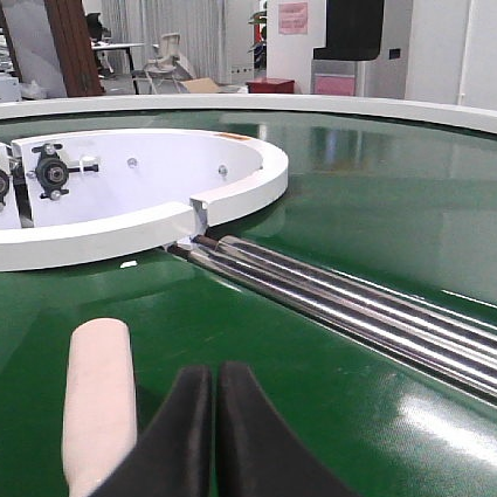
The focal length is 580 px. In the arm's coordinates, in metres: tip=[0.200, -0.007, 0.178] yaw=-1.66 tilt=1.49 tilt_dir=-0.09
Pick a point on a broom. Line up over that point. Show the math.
Broom: at (98, 397)
Going straight down, the gripper lands: below the picture
Offset right in the picture ≈ -0.061 m
Offset up in the picture ≈ 0.151 m
Picture right, in the arm's axes = (cos(yaw), sin(yaw)) = (cos(-1.66), sin(-1.66)) = (-0.089, -0.996)
Picture up, in the arm's axes = (-sin(yaw), cos(yaw)) = (0.996, -0.089)
Move = offset right * picture right + offset up * picture up = -0.061 * (-0.089, -0.996) + 0.151 * (0.996, -0.089) = (0.156, 0.047) m
Target = tip + move = (0.200, -0.007) + (0.156, 0.047) = (0.356, 0.040) m
Distance to move = sqrt(0.156^2 + 0.047^2) = 0.163 m
Lined up to begin with (within 0.02 m)? 0.163 >= 0.02, so no
